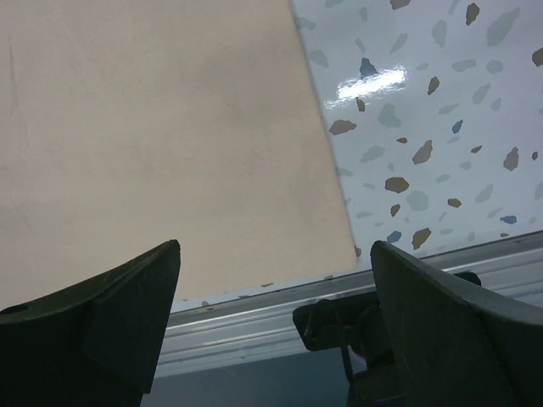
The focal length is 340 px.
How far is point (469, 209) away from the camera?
11.87 inches

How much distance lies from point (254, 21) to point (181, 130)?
0.327 feet

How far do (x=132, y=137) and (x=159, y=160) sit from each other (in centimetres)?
2.8

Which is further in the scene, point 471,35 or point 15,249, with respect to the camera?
point 15,249

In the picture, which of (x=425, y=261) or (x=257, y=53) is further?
(x=425, y=261)

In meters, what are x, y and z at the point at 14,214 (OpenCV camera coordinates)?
(-0.257, 0.006, 0.322)

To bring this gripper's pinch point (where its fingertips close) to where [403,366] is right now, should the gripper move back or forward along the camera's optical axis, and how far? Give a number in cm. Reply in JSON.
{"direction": "back", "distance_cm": 3.7}

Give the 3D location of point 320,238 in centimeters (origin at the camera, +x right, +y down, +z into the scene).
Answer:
(4.1, 2.9, 32.5)

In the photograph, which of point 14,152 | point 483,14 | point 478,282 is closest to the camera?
point 483,14

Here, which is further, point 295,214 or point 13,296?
point 13,296

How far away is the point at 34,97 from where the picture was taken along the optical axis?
0.26 m

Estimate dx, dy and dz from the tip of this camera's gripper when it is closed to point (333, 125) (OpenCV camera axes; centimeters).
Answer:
(4.5, -8.4, 11.5)

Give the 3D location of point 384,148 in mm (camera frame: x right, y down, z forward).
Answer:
(87, -49, 274)

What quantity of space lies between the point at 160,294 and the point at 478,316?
0.10m

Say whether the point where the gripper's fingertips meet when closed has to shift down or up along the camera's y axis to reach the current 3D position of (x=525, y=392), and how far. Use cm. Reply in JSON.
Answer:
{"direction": "down", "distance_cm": 1.6}

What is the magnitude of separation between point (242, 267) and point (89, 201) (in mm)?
160

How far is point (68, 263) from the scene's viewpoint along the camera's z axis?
353 mm

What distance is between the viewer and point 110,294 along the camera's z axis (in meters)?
0.09

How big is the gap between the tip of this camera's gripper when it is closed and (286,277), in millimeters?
212

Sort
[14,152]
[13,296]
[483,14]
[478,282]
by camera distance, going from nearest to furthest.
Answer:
[483,14], [14,152], [478,282], [13,296]

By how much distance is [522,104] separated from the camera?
25.1 cm

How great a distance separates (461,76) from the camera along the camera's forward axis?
24.2cm

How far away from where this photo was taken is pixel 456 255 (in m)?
0.33

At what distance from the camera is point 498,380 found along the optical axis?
0.07 metres

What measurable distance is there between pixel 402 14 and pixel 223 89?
0.442 ft

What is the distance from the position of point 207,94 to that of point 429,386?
0.23 metres

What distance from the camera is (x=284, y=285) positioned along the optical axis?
360 mm
